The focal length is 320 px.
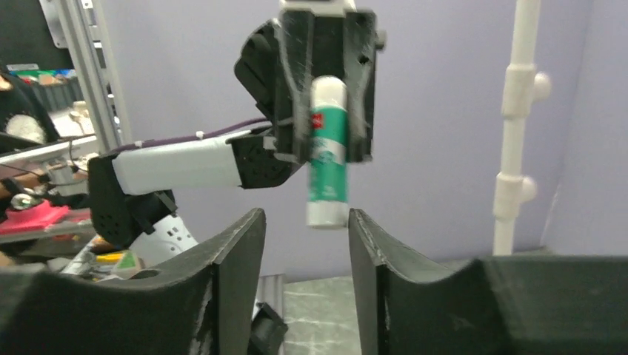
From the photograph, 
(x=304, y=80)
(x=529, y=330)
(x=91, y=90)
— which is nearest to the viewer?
(x=529, y=330)

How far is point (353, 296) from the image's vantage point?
0.719 m

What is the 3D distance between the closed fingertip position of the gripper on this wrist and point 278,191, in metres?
0.587

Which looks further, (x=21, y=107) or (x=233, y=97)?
(x=21, y=107)

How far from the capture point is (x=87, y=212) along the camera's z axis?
1149 millimetres

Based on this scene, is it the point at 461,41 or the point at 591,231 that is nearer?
the point at 461,41

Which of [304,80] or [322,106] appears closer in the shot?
[322,106]

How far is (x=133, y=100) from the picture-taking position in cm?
66.3

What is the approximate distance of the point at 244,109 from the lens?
0.691m

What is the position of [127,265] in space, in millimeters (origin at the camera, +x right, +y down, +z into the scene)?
(-480, 224, 794)

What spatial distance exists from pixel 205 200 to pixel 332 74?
59.7 cm

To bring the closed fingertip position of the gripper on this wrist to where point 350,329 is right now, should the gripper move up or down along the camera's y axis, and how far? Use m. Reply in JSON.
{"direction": "down", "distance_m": 0.286}

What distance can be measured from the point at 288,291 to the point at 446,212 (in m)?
0.434

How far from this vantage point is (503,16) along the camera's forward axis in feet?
2.181

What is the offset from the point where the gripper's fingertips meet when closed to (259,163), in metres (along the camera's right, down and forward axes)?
(-0.058, -0.032, 0.191)

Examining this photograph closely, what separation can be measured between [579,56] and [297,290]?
83.9cm

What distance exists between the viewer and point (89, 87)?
1.907 feet

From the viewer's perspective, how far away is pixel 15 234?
40.85 inches

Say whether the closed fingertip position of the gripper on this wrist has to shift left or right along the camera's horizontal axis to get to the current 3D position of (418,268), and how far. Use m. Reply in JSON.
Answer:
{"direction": "right", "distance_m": 0.029}

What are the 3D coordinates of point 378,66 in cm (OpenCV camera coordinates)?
(12.1, -22.8, 66.5)

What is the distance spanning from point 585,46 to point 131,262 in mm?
1177

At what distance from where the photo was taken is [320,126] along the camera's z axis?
155 millimetres

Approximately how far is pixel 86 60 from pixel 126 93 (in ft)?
0.316

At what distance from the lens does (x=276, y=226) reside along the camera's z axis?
758 millimetres

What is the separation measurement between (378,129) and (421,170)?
14.9cm

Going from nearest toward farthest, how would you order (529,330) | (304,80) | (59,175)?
1. (529,330)
2. (304,80)
3. (59,175)

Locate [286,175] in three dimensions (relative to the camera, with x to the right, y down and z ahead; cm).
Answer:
(-3.6, 0.0, 34.2)
